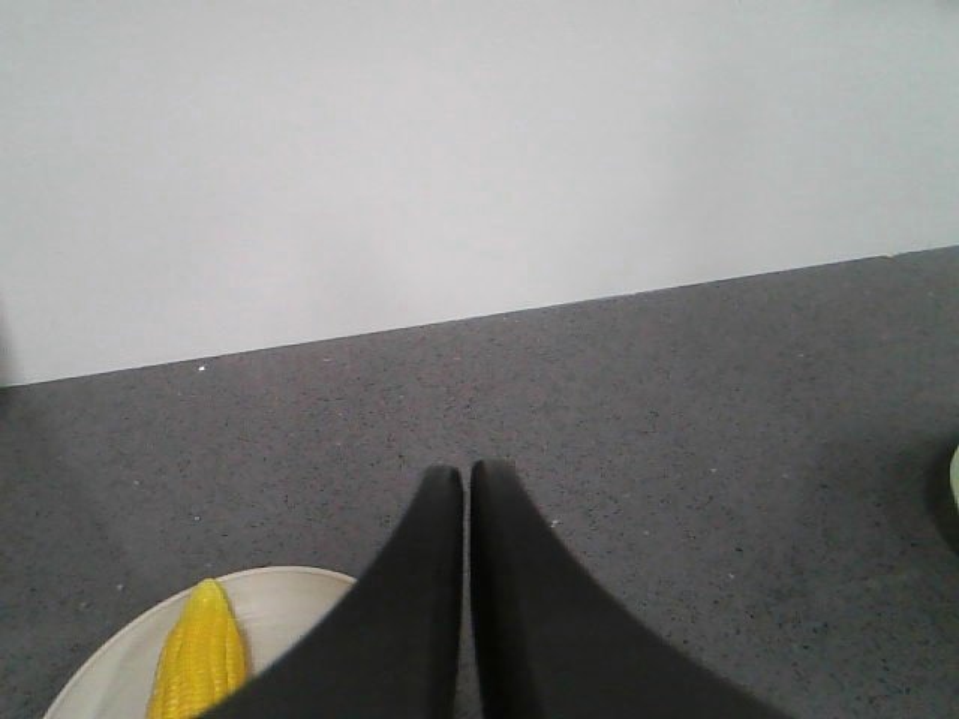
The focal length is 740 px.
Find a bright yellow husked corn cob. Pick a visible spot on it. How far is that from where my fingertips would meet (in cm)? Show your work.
Where the fingertips would meet: pixel (463, 514), depth ≈ 12.0 cm
Bright yellow husked corn cob: pixel (201, 667), depth ≈ 35.7 cm
Ahead = object depth − fingertip depth = 35.7 − 12.0 = 23.7 cm
Right of the fingertips ≈ -12.5 cm
Down from the fingertips ≈ 13.2 cm
Total distance = √(ahead² + right² + down²) = √(23.7² + (-12.5)² + 13.2²) = 29.9 cm
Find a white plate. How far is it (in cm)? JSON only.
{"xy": [277, 602], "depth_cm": 41.8}
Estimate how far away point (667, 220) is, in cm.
68.7
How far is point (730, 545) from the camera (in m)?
0.453
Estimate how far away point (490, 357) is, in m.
0.642
